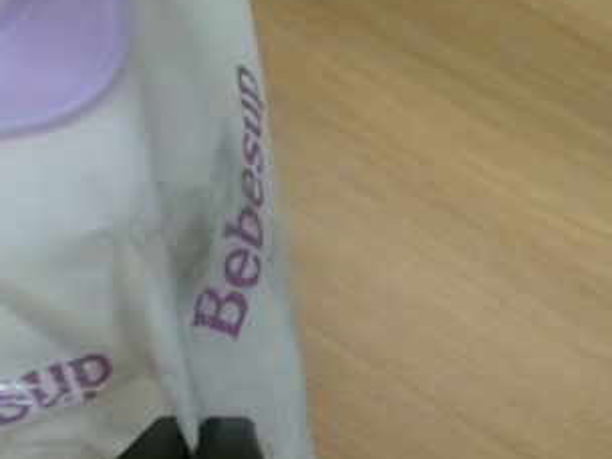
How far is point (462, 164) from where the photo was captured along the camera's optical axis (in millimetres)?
238

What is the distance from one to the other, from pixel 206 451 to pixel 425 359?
0.342 ft

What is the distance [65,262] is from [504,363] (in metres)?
0.130

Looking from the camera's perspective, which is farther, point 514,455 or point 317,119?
point 317,119

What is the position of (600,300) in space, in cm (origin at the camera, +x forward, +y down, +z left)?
(22.9, 2.1, -8.6)

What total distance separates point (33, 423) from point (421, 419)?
0.333 ft

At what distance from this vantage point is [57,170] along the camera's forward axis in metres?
0.120

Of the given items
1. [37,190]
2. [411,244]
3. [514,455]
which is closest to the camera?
[37,190]

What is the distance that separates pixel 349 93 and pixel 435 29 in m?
0.046

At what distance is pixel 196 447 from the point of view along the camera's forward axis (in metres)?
0.113

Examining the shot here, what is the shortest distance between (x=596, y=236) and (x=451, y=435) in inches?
3.31

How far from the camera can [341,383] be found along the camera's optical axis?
194 millimetres

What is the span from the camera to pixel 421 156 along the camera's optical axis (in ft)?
0.772

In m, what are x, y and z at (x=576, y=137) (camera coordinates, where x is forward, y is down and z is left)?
(0.257, -0.030, -0.088)

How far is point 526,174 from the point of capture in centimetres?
24.3

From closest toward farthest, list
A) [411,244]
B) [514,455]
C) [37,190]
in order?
[37,190] → [514,455] → [411,244]

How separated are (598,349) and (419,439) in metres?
0.064

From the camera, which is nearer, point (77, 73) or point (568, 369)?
point (77, 73)

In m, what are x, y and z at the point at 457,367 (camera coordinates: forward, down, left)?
(0.206, 0.036, -0.040)

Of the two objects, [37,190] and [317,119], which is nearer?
[37,190]

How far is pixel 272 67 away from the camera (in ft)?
0.770

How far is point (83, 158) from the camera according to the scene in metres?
0.122

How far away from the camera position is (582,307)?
0.226 meters
